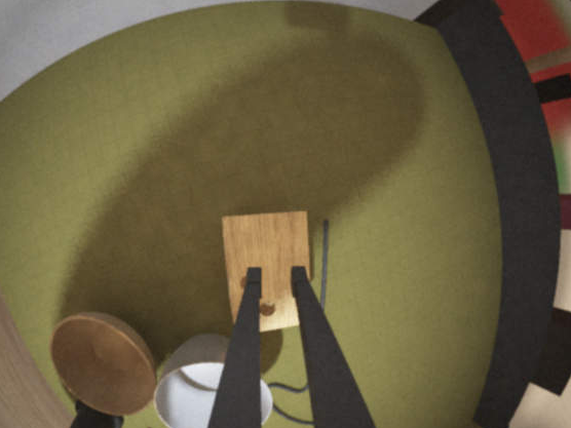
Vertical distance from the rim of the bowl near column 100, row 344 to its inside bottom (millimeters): 63
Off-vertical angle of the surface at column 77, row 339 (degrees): 35
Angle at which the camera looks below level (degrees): 73
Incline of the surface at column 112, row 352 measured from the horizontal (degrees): 0
